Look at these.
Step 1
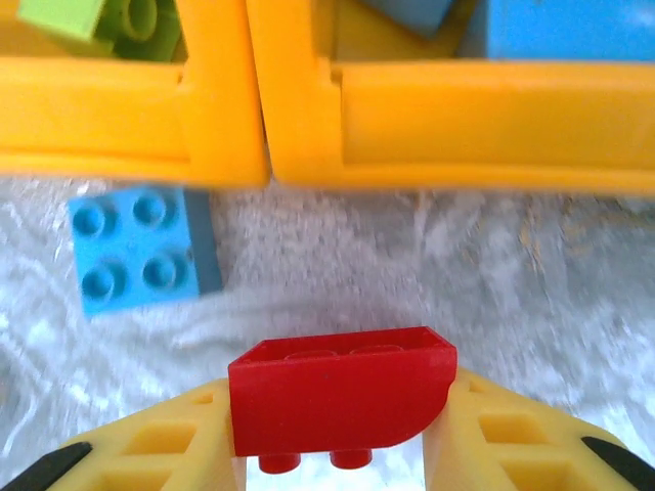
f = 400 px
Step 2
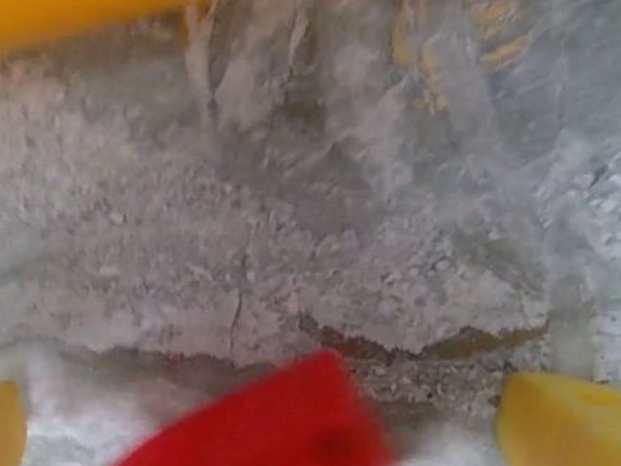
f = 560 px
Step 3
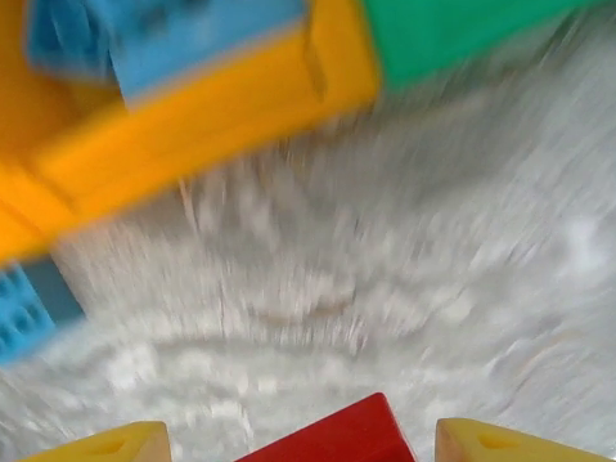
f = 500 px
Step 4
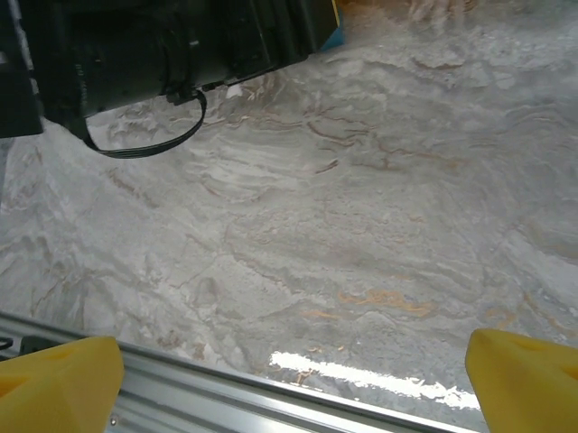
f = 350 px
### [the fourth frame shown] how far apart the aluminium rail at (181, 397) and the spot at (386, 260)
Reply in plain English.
Around 26.9 centimetres, point to point.

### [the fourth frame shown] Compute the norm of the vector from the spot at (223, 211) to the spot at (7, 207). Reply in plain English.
My estimate is 49.3 centimetres.

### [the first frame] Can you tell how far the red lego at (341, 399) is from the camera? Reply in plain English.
Estimated at 8.0 centimetres.

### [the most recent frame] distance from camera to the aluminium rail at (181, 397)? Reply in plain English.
It's roughly 37.7 centimetres from the lens.

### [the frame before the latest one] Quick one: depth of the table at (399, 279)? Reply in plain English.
It's about 17.6 centimetres away.

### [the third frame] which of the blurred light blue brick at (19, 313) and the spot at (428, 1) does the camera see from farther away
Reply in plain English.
The blurred light blue brick at (19, 313) is further.

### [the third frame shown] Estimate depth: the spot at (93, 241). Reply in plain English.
19.9 centimetres.

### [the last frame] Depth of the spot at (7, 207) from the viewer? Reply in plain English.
61.6 centimetres, roughly.

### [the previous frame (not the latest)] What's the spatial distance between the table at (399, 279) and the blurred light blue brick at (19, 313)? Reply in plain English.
Roughly 14.0 centimetres.

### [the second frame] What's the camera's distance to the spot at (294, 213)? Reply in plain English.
The spot at (294, 213) sits about 8.9 centimetres away.

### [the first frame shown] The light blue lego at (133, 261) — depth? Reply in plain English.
Approximately 10.2 centimetres.

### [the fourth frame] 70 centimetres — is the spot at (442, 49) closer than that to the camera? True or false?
true

